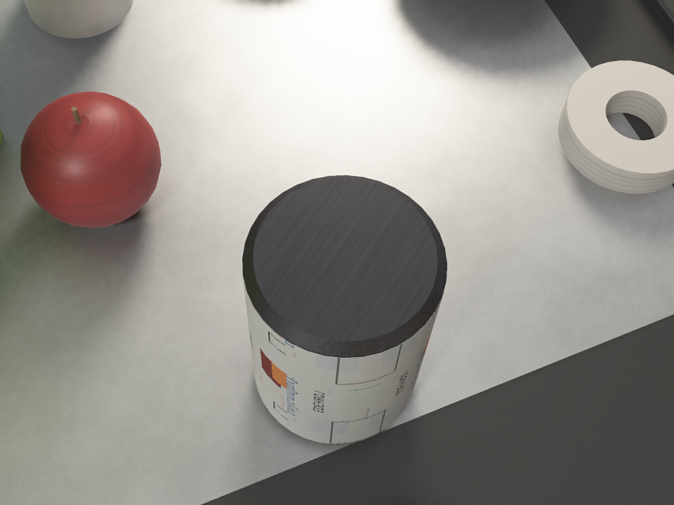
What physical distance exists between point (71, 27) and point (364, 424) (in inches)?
10.89

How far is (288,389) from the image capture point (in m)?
0.365

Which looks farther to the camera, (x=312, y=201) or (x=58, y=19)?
(x=58, y=19)

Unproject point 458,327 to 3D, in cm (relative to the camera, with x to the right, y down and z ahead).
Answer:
(5.7, 3.6, 44.2)

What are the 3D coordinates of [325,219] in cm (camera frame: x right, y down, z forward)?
(-0.4, -1.2, 34.0)

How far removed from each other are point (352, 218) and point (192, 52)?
218mm

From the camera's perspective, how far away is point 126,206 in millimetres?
432

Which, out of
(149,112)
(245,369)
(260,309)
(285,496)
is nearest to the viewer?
(260,309)

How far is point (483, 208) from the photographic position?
474 mm

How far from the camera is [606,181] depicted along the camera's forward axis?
1.569ft

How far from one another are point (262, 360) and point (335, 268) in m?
0.058

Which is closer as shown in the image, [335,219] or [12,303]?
[335,219]

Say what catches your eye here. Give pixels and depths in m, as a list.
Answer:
- can [340,304]: 0.324 m

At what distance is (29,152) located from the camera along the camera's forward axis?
0.421m

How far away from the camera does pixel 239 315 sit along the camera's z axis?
17.36 inches

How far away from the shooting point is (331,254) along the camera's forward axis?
333 millimetres

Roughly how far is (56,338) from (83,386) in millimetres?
28

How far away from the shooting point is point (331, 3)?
1.759ft
